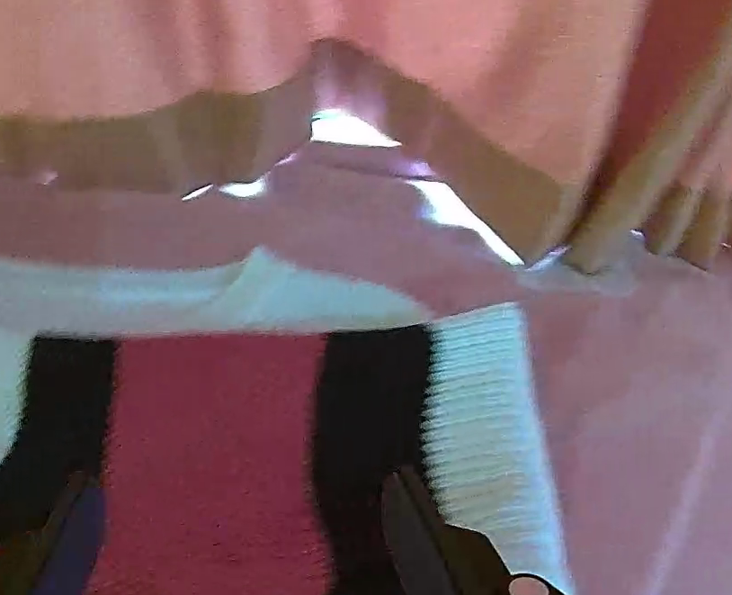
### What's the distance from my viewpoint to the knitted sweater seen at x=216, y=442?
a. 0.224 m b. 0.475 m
a

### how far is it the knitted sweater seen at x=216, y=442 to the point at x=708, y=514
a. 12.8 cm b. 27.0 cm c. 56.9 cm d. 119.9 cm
b

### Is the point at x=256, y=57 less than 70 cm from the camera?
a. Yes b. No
a

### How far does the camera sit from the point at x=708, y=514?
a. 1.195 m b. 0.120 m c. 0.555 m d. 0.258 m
d

